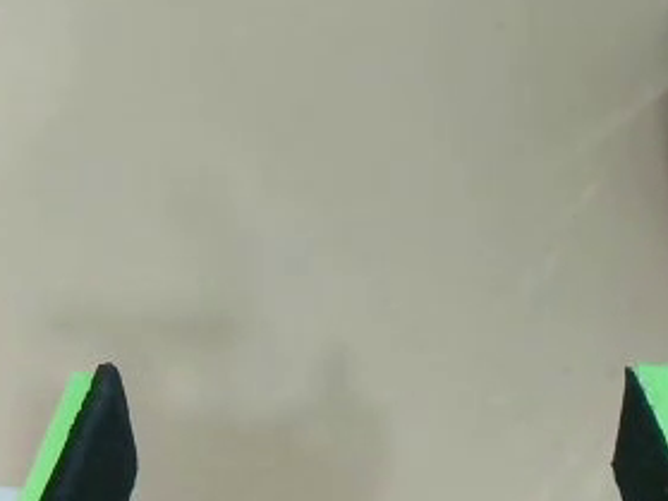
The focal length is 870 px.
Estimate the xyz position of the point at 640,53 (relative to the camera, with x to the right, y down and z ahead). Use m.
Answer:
(0.174, -0.109, 0.462)

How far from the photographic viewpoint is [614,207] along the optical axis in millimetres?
446

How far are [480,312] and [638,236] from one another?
3.96 inches

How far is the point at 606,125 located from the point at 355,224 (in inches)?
5.96

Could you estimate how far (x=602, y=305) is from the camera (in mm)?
438

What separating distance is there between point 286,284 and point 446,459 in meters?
0.115

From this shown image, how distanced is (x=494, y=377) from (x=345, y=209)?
0.110m

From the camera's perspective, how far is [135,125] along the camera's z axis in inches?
15.86

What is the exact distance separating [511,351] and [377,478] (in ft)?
0.300

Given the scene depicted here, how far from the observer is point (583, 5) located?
458mm

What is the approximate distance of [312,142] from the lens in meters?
0.419

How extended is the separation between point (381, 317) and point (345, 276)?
26 mm

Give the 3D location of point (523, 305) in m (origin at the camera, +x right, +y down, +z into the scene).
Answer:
(0.094, 0.029, 0.430)

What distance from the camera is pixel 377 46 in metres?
0.431

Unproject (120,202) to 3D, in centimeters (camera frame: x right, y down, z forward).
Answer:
(-9.9, -2.1, 39.7)

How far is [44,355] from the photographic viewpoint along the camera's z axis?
1.253 ft

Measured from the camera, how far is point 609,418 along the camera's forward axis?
43.1 cm

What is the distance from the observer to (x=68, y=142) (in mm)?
396
